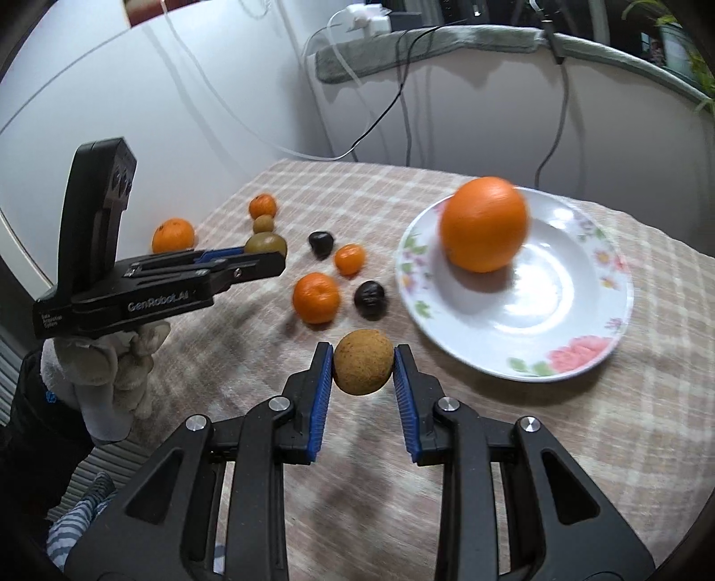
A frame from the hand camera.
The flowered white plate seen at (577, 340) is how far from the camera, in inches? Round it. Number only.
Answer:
5
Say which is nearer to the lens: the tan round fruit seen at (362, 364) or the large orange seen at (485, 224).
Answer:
tan round fruit
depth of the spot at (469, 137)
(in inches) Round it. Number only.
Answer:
16
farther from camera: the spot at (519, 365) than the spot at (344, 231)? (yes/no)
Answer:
No.
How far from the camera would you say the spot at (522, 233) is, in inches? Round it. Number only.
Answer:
6
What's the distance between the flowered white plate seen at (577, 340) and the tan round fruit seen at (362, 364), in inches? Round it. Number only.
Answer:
5
